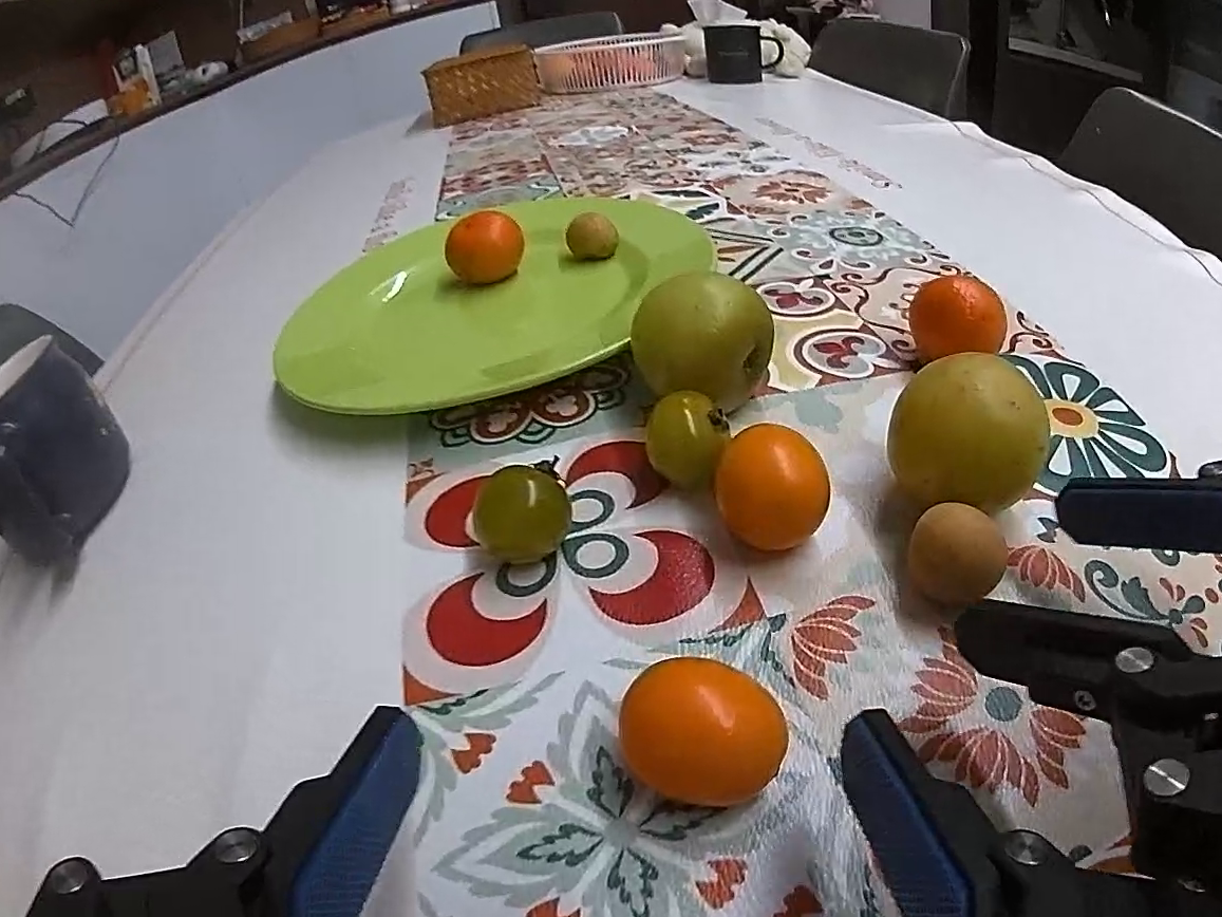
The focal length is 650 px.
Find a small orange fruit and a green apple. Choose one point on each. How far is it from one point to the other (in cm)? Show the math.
Small orange fruit: pixel (702, 728), depth ≈ 12.0 cm
Green apple: pixel (702, 337), depth ≈ 19.3 cm
Offset in the image plane ≈ 9.9 cm
Depth offset = 19.3 − 12.0 = 7.3 cm
Straight-line distance = √(offset in the image plane² + depth offset²) = √(9.9² + 7.3²) = 12.3 cm
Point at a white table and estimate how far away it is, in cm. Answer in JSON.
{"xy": [162, 673], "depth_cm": 17.4}
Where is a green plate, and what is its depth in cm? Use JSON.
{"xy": [383, 335], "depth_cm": 29.0}
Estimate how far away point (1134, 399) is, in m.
0.212
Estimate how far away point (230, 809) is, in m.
0.142
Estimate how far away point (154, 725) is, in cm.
16.1
